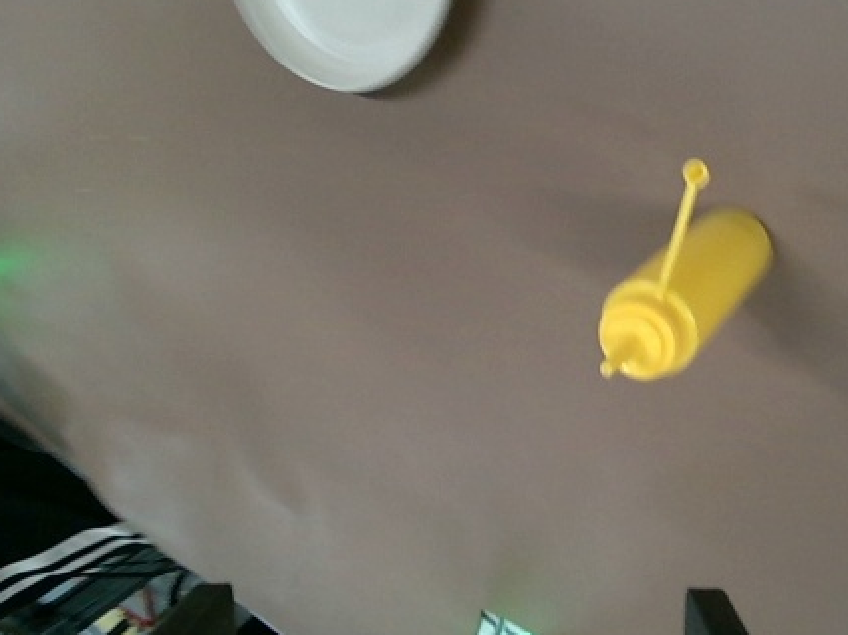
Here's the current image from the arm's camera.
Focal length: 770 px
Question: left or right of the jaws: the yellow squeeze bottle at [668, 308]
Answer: Right

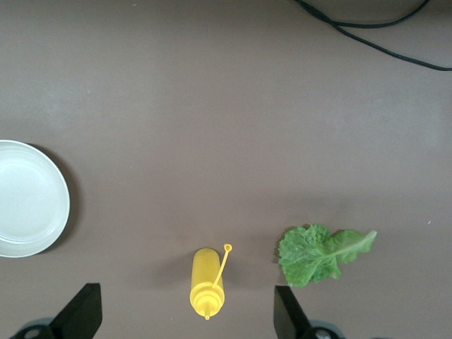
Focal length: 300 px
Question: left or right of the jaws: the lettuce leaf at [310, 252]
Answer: Right

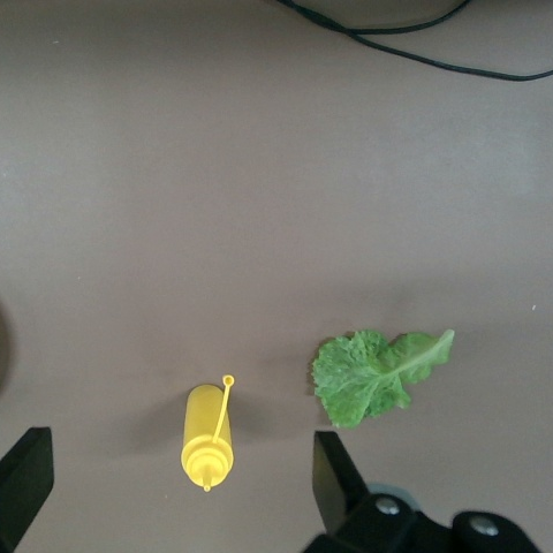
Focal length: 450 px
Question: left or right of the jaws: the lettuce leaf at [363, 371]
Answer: Right

